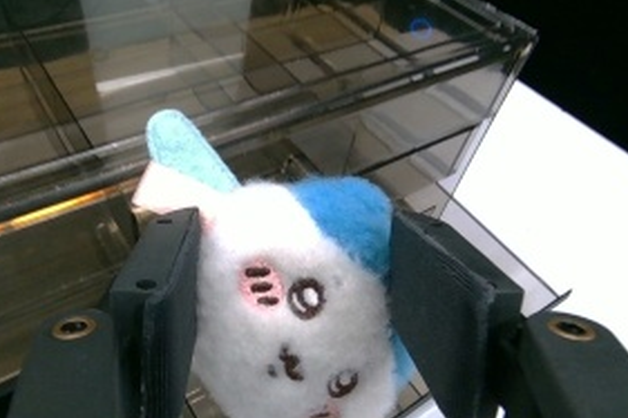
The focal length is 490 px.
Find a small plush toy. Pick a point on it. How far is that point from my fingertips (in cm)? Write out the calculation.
Where the fingertips would meet: pixel (307, 254), depth ~ 11.2 cm
Small plush toy: pixel (300, 367), depth ~ 8.6 cm
Forward = object depth - fingertip depth = 8.6 - 11.2 = -2.6 cm
Right of the fingertips ~ -0.3 cm
Down from the fingertips ~ 2.0 cm
Straight-line distance = sqrt(forward**2 + right**2 + down**2) = sqrt((-2.6)**2 + (-0.3)**2 + 2.0**2) = 3.3 cm
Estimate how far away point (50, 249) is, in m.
0.112
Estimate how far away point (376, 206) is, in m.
0.099
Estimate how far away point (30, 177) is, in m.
0.104
